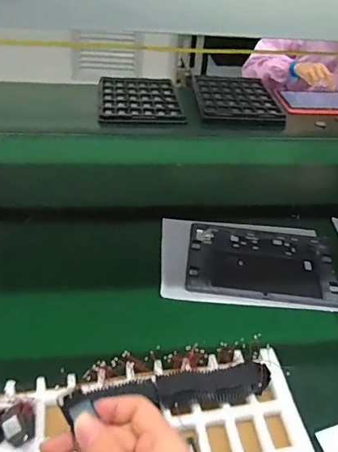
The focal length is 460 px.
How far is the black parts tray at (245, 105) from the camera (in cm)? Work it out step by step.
Endpoints: (196, 105), (285, 111)
Physical size ≈ 26.2 cm
Size in the image = √((285 - 196)² + (111 - 105)²) = 89 px
Depth = focal length × physical size / size in the image = 460 × 26.2 / 89 = 135.4 cm
